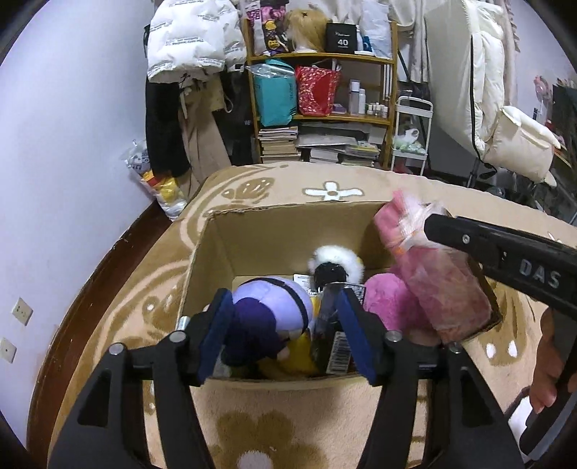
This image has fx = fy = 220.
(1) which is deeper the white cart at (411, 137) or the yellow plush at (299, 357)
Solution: the white cart
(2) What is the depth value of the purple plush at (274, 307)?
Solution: 0.151 m
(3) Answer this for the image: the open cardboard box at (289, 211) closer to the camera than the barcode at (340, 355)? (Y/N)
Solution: N
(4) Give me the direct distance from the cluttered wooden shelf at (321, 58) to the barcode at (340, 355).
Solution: 1.128 m
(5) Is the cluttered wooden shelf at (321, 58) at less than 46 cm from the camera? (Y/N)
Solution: N
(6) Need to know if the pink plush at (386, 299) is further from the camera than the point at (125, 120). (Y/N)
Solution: N
